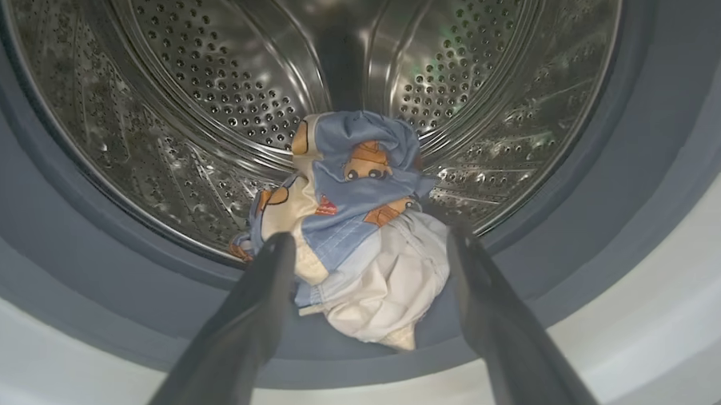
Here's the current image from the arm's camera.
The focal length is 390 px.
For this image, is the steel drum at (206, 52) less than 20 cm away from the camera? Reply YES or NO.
NO

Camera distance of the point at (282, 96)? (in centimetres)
The depth is 51.0 cm.

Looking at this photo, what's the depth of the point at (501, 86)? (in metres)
It's roughly 0.507 m from the lens.

